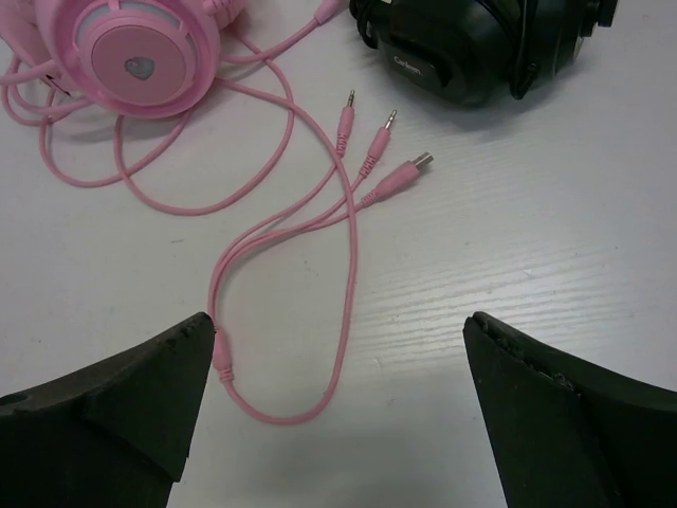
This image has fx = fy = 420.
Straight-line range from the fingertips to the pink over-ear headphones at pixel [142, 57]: 218 millimetres.
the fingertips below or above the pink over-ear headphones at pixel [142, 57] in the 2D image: Below.
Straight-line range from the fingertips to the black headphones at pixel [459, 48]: 156 millimetres.
